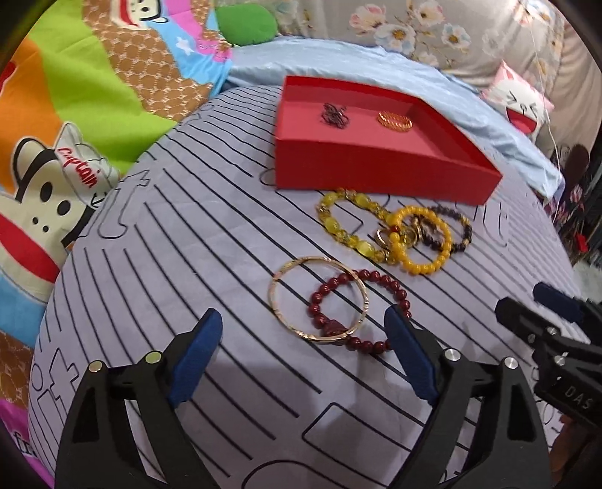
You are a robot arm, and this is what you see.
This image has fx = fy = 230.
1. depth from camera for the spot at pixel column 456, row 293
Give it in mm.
Approximately 149mm.
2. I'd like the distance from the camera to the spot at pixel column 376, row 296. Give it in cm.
Approximately 14.6cm.
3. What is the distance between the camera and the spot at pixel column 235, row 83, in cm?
Approximately 42.2cm.
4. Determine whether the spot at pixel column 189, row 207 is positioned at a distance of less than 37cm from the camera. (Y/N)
Y.
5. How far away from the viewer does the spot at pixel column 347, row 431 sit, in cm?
Approximately 9.4cm.
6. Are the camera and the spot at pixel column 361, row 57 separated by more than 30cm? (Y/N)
Y.
